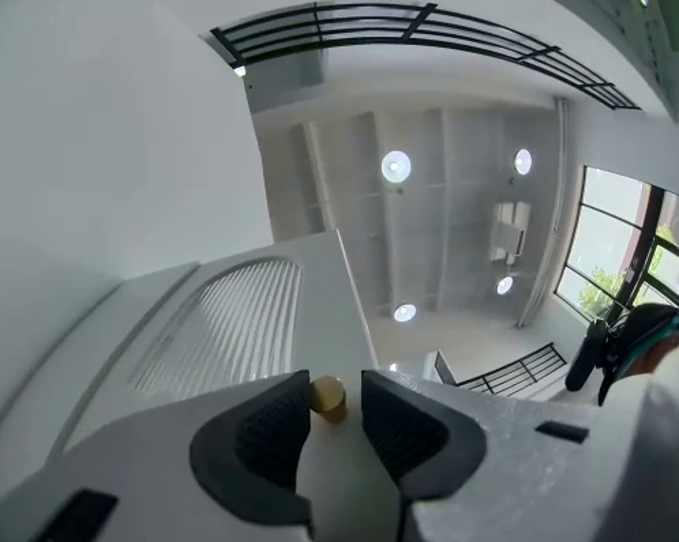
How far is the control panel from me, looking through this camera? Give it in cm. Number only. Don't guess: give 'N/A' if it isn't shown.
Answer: N/A
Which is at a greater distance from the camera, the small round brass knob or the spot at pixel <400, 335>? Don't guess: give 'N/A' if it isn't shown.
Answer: spot at pixel <400, 335>
